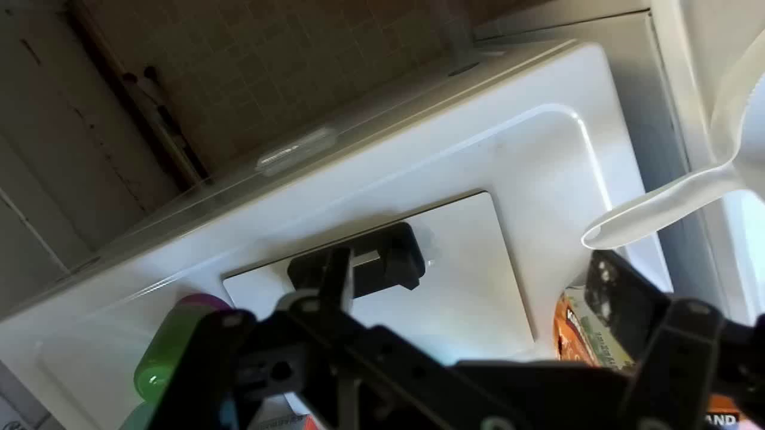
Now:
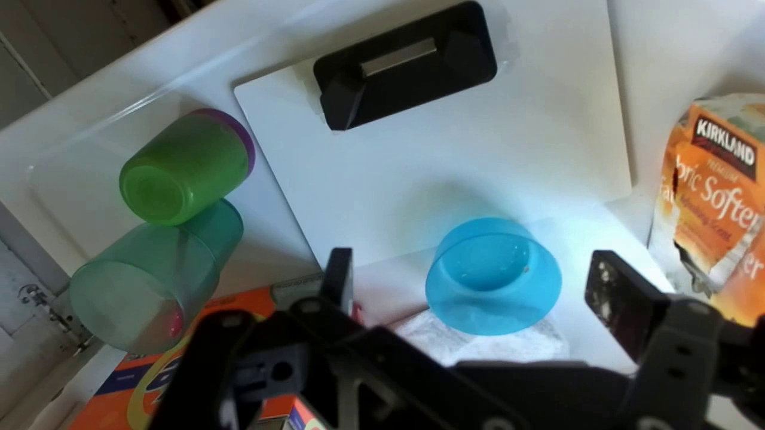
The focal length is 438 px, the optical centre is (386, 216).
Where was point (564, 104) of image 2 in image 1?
[477, 286]
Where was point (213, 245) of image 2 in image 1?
hidden
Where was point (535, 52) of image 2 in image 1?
[452, 254]
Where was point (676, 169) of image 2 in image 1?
[560, 337]
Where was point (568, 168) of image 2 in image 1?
[486, 329]
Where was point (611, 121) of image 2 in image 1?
[512, 297]
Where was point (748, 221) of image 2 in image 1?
hidden
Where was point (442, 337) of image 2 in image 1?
out of view
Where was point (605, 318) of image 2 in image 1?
on the gripper
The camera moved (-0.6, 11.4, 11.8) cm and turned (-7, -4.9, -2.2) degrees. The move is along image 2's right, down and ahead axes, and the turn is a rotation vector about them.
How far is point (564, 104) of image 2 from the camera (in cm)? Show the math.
Match in image 1: (477, 286)
Lens distortion: small
Without the rotation = (477, 286) rotated by (7, 4.9, 2.2) degrees = (514, 237)
Shift in y = 237 - 104 = 133 px
Pixels from centre = 237 - 216 = 21 px
Depth = (focal length * move down - pixels from centre * move ahead) / shift = (438 * 11.4 - 21 * 11.8) / 133 = (4993.2 - 247.8) / 133 = 4745.4 / 133 = 35.7 cm
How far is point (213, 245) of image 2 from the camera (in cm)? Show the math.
Match in image 1: hidden, so can't triangulate
Depth: about 37.6 cm
